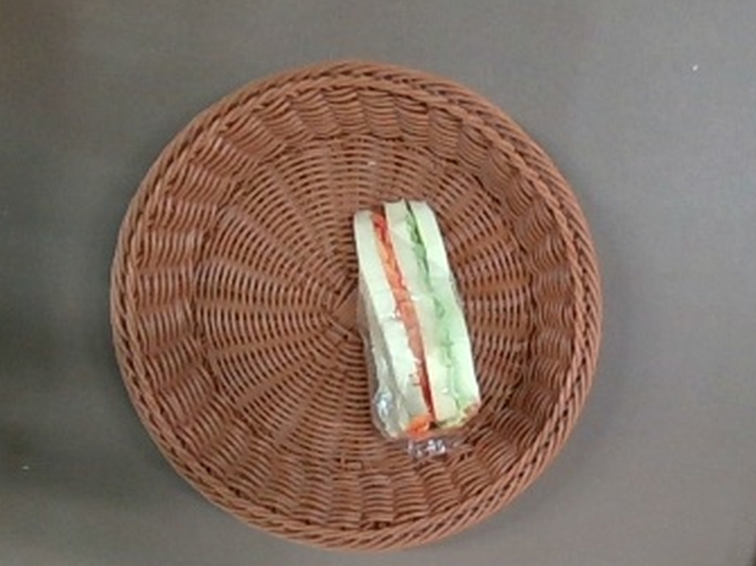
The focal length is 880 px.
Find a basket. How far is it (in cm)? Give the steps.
Location: (206, 330)
Edges: (111, 306), (601, 306)
Apparent size = 601 - 111 = 490 px
Actual size ≈ 29.4 cm
Distance = focal length × actual size / apparent size = 880 × 29.4 / 490 = 52.8 cm
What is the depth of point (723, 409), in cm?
59.2
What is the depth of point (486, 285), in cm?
56.0
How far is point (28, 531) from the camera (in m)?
0.61
